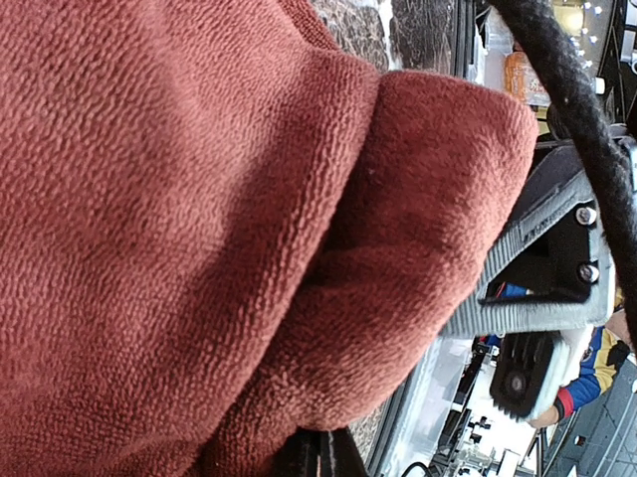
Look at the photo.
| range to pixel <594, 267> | 8.6 centimeters |
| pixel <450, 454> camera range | 262.1 centimeters |
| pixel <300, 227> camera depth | 6.9 centimeters |
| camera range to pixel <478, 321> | 8.8 centimeters |
